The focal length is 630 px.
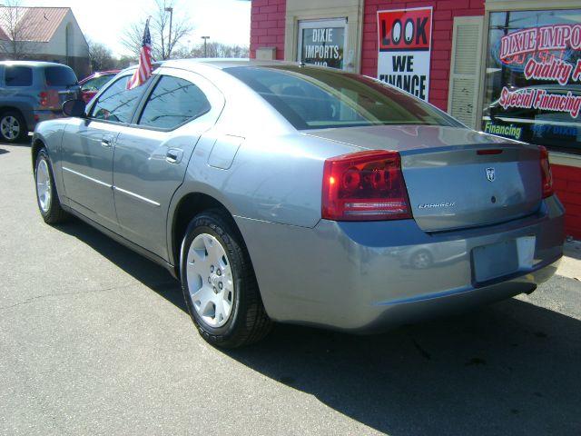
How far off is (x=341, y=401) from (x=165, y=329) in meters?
1.32

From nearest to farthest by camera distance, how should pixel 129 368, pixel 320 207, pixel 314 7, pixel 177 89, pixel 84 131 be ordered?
pixel 320 207 → pixel 129 368 → pixel 177 89 → pixel 84 131 → pixel 314 7

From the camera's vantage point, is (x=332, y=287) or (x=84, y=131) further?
(x=84, y=131)

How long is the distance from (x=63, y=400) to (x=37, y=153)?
392cm

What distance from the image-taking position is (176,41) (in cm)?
4088

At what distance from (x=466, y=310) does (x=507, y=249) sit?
376 millimetres

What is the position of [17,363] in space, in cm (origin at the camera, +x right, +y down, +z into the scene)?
(-146, 78, 336)

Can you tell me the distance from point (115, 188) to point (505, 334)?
278 centimetres

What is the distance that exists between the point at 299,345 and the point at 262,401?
0.68 meters

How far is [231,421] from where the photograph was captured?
9.36 ft

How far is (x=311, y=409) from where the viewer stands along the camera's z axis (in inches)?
117

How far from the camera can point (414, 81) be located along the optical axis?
8.09m

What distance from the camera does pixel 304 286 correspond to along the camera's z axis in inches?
115

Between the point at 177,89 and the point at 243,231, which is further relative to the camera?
the point at 177,89

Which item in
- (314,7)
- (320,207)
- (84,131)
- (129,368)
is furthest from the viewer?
(314,7)

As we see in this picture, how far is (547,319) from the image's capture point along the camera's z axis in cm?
415

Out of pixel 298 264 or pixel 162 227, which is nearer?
pixel 298 264

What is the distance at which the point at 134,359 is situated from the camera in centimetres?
344

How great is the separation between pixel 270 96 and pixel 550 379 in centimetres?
214

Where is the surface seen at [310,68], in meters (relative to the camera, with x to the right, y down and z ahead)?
(0.14, -1.04, 4.36)

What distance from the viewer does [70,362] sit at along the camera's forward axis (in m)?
3.38

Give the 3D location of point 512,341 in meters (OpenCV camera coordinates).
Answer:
(1.34, 0.74, 3.78)

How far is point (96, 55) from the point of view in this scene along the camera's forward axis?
6234 centimetres
